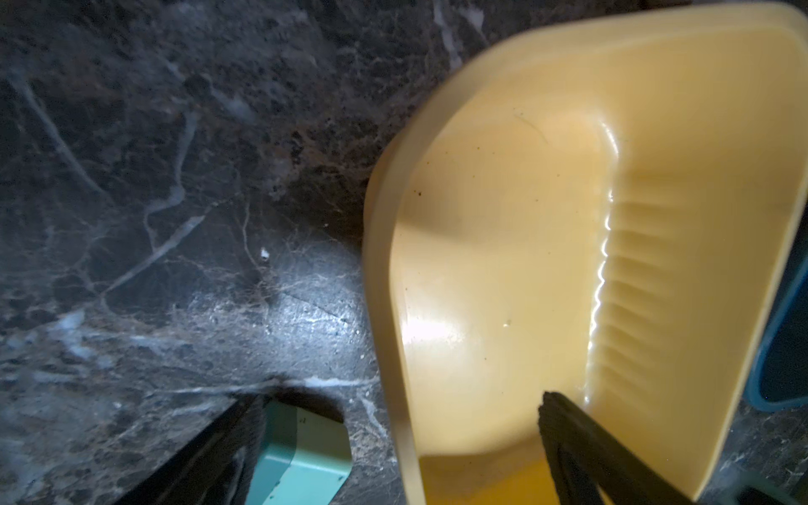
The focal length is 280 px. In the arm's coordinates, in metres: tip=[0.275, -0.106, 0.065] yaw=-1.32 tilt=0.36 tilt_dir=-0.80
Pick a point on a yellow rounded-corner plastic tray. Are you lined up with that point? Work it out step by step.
Yellow rounded-corner plastic tray: pixel (585, 202)
Spot straight below the gripper: (398, 407)
Offset right in the image ≈ 0.123 m
Offset up in the image ≈ 0.052 m
Image right, in the arm's axes = (cos(yaw), sin(yaw)) = (cos(-1.32), sin(-1.32)) = (0.248, -0.969)
Image up, in the arm's axes = (-sin(yaw), cos(yaw)) = (0.969, 0.248)
Move = offset right × image right + offset up × image up = 0.123 × (0.248, -0.969) + 0.052 × (0.969, 0.248) = (0.081, -0.106) m
Goal = tip + move = (0.275, -0.106) + (0.081, -0.106) = (0.356, -0.212) m
Length of the move = √(0.081² + (-0.106)²) = 0.133 m
Lined up (within 0.02 m)? 0.133 ≥ 0.02, so no
